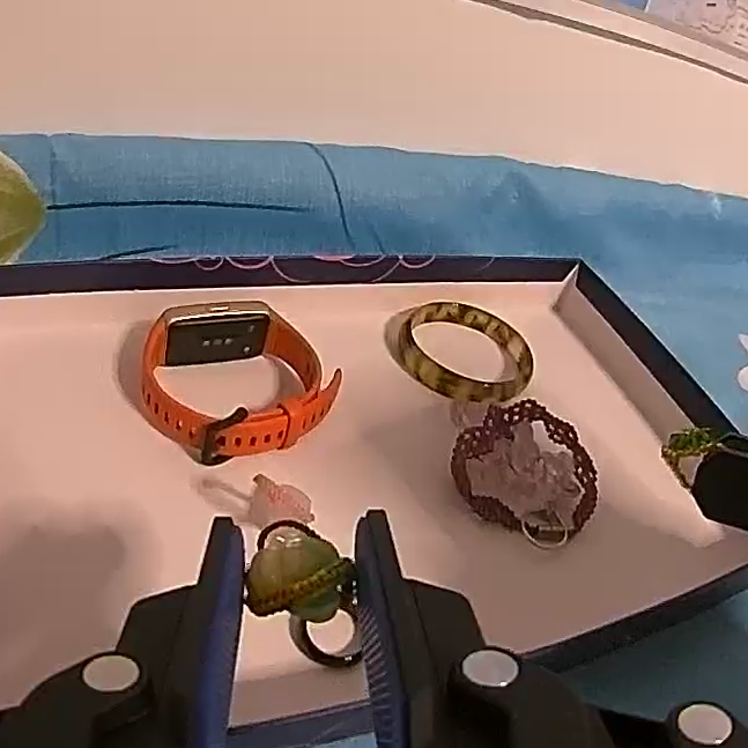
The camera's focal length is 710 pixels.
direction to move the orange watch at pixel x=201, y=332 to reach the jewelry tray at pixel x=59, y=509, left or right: left
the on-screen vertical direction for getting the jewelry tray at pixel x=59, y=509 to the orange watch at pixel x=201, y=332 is up
